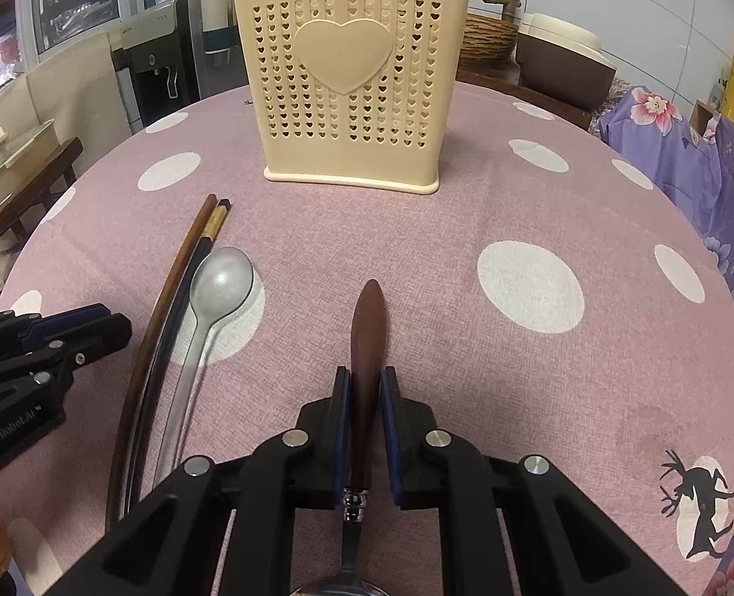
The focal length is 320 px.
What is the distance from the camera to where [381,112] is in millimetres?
178

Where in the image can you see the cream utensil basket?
(351, 80)

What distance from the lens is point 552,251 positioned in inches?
7.38

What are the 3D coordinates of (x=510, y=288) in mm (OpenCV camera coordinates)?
(80, -5, 166)

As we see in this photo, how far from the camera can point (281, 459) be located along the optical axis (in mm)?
69

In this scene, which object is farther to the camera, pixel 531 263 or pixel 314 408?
pixel 531 263

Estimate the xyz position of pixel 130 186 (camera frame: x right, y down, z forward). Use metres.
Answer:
(-0.236, -0.111, 0.242)

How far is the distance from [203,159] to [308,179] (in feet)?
0.42

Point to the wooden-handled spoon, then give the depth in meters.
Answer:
(368, 325), 0.143 meters

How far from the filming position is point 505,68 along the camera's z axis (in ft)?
2.08

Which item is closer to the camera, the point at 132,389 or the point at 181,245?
the point at 132,389

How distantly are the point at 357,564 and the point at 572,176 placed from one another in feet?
1.16

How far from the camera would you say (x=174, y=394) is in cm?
12.4

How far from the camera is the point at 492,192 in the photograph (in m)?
0.23

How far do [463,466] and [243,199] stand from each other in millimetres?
218

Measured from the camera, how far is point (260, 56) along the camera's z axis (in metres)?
0.15

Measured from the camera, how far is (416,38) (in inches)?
5.36

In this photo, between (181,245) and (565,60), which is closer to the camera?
(181,245)

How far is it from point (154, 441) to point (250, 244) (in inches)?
4.90
